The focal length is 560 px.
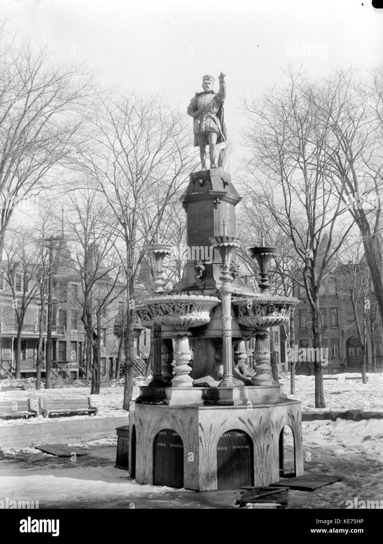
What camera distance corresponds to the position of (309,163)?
1895cm

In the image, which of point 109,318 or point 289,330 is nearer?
point 289,330

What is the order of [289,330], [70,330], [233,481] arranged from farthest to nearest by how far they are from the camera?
[70,330]
[289,330]
[233,481]

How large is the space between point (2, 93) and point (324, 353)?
160 feet

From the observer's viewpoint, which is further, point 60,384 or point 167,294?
point 60,384

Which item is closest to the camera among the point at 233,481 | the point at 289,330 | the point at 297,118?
the point at 233,481

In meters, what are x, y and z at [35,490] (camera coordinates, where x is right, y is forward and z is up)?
(-2.65, 9.59, -3.72)

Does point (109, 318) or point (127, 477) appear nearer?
point (127, 477)

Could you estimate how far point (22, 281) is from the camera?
47.8 metres

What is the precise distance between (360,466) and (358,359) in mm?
54308

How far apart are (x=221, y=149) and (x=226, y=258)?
3320mm

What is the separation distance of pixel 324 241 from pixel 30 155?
29.5 m

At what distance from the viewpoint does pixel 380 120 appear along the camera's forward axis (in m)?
15.6

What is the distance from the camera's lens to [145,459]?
33.9 ft

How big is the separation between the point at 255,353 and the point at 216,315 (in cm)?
108

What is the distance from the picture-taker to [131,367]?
21906mm

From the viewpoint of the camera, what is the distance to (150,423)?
33.8 feet

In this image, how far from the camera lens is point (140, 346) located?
58750mm

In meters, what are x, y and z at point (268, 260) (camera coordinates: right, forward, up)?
(1.64, 12.05, 0.26)

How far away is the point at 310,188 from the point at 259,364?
37.1ft

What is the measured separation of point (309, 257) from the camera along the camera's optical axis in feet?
66.6

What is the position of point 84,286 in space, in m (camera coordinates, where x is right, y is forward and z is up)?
(-7.81, 40.91, -1.07)

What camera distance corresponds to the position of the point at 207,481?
962 cm
